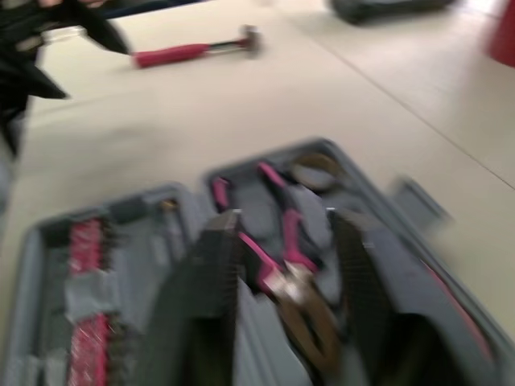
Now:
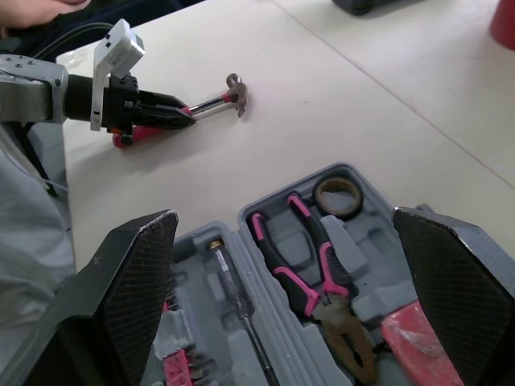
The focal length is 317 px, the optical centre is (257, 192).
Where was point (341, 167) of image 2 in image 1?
[323, 144]
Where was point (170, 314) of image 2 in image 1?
[98, 275]
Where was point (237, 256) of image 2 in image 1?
[192, 218]
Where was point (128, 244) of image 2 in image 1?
on the gripper
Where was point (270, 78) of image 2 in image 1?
[261, 65]
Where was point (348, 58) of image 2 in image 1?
[342, 57]
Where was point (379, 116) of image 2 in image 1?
[368, 107]
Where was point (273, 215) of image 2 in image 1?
[241, 183]
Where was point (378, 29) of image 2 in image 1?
[375, 37]
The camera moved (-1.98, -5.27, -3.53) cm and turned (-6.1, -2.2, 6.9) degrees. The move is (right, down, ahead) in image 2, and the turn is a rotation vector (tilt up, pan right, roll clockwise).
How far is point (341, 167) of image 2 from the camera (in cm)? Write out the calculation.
In image 1: (323, 144)
Lens distortion: small
With the camera's turn undone = (323, 144) rotated by (6.1, 2.2, -6.9) degrees = (329, 100)
Disparity in y = 100 − 167 = -67 px
Pixels from centre = 100 − 192 = -92 px
Depth = (focal length × move down − pixels from centre × move ahead) / disparity = (317 × (-5.27) − (-92) × (-3.53)) / (-67) = (-1670.59 − 324.76) / (-67) = -1995.35 / (-67) = 29.8 cm
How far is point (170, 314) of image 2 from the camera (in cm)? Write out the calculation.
In image 1: (98, 275)
Lens distortion: small
With the camera's turn undone = (98, 275) rotated by (6.1, 2.2, -6.9) degrees = (125, 256)
Disparity in y = 256 − 314 = -58 px
Pixels from centre = 256 − 192 = 64 px
Depth = (focal length × move down − pixels from centre × move ahead) / disparity = (317 × (-5.27) − 64 × (-3.53)) / (-58) = (-1670.59 − (-225.92)) / (-58) = -1444.67 / (-58) = 24.9 cm
